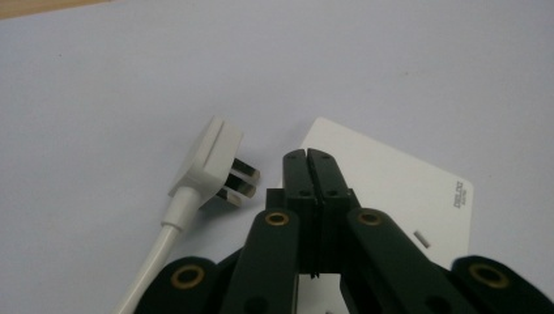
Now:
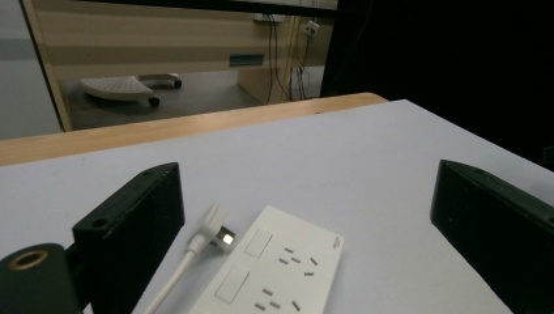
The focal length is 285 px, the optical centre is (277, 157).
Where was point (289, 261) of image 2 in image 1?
hidden
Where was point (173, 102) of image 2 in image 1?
out of view
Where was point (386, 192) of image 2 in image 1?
[512, 86]
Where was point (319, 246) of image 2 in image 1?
[428, 204]
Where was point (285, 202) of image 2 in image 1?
[344, 105]
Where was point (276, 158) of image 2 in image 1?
[322, 27]
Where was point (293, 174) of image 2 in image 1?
[353, 55]
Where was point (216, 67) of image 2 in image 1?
out of view
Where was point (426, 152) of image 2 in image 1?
out of view
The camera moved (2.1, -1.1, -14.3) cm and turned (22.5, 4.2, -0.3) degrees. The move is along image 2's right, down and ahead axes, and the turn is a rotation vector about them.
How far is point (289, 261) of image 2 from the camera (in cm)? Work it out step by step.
Match in image 1: hidden, so can't triangulate
Depth: about 23.9 cm
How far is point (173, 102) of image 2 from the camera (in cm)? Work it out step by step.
Match in image 1: out of view, so can't triangulate
Depth: about 180.5 cm
